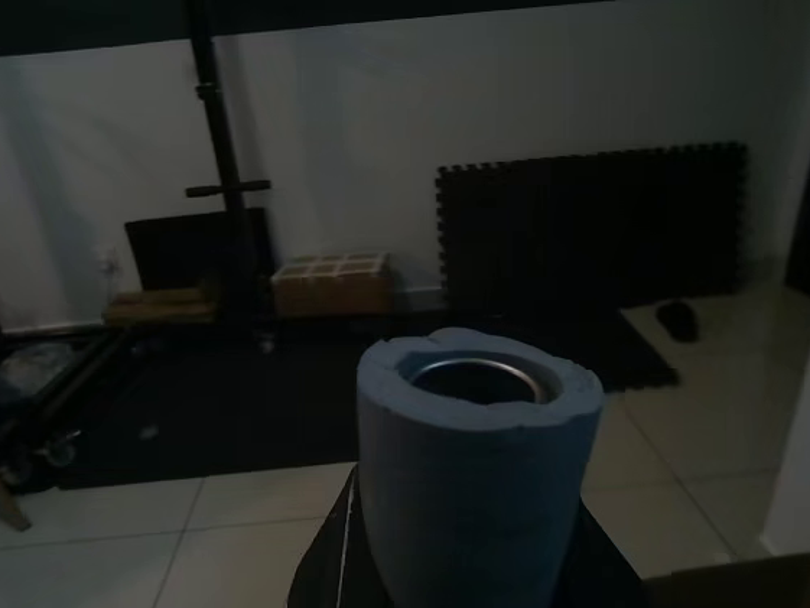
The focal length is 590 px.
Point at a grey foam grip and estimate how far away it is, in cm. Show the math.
Location: (443, 511)
Edge pixels: (359, 485), (568, 536)
Size in the image = √((568 − 359)² + (536 − 485)²) = 215 px
Physical size ≈ 2.4 cm
Depth = focal length × physical size ÷ size in the image = 590 × 2.4 ÷ 215 = 6.6 cm
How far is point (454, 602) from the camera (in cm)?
6.3
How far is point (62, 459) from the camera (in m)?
1.306
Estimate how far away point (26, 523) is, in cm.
115.1
